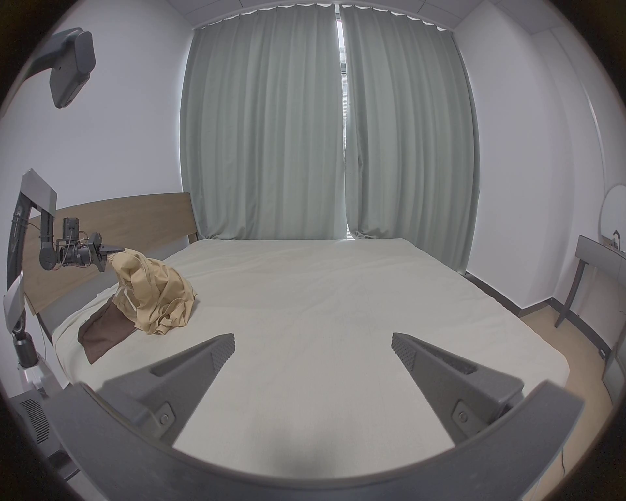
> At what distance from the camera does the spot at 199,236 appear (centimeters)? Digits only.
147.2
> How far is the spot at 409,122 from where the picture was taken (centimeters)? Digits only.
108.7
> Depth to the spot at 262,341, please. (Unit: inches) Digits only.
16.6
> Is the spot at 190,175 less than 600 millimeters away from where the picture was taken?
no
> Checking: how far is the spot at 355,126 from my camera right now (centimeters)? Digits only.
113.6
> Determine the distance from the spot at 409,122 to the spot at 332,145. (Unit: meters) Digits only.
0.714
